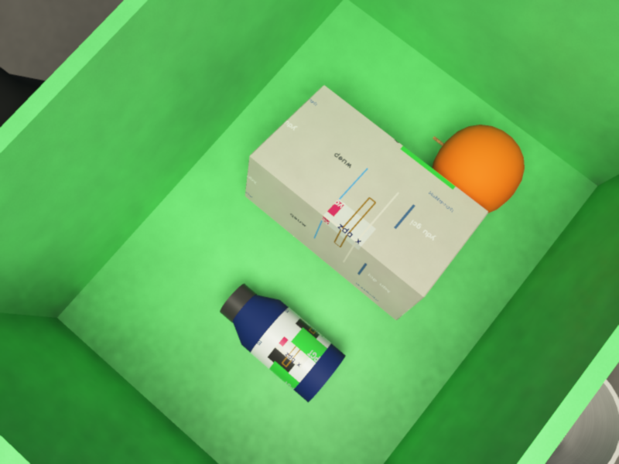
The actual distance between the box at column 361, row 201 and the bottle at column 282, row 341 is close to 12 centimeters.
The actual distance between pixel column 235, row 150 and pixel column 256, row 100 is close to 5 centimeters.
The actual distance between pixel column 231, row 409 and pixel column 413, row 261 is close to 19 centimeters.
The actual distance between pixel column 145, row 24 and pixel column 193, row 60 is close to 7 centimeters.
